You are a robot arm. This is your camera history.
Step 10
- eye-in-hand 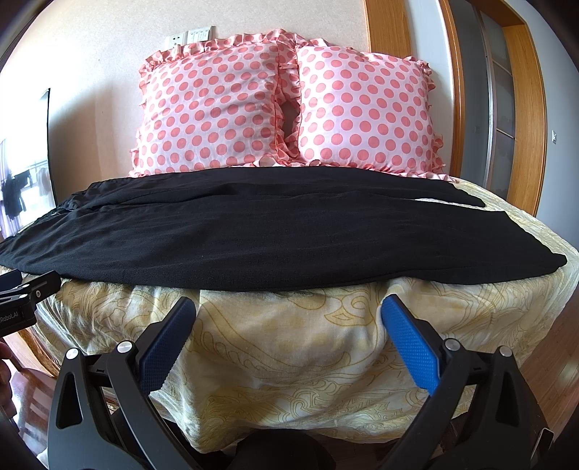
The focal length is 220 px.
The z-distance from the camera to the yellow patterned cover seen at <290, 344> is 4in.
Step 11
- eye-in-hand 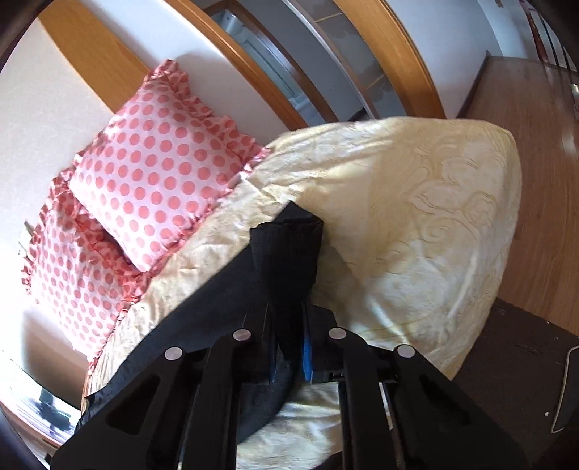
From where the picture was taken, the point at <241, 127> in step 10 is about 20in away.
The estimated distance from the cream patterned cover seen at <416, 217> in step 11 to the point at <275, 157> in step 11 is 13in.
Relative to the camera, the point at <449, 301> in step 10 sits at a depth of 4in.
